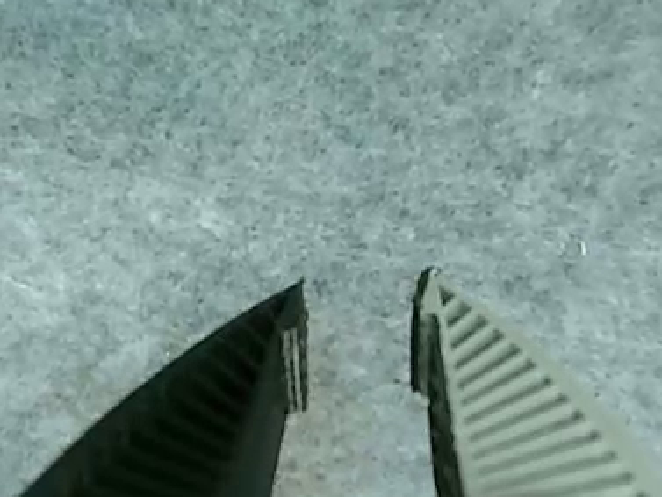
**depth from camera for the spot at column 21, row 271
Measure in cm.**
15.1

**How much distance separates the camera from the spot at column 179, row 315 in cm?**
15.5

**From this vantage point, how far off is the spot at column 464, row 79 in cm?**
13.2

**Can you estimate how far the spot at column 179, row 315 is from the spot at column 309, row 7 in cm?**
6.4

**Estimate how far from the lens the spot at column 309, row 7 is. Measure in cm.**
12.8

**Let me know the depth of the spot at column 315, row 76. Measure in cm.**
13.3

